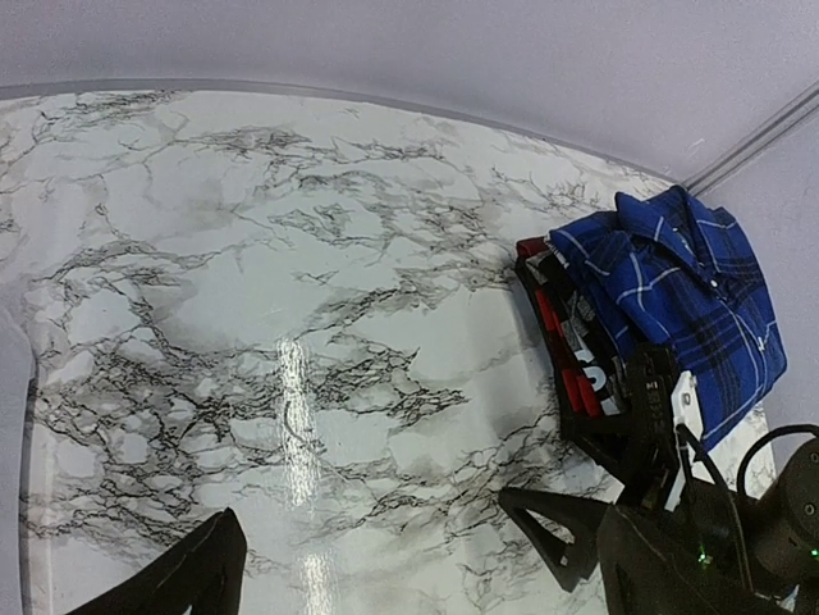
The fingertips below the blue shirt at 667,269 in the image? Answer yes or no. Yes.
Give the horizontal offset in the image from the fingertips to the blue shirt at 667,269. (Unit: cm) Something like 19.0 cm to the right.
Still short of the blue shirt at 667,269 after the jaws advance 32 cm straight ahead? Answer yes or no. No.
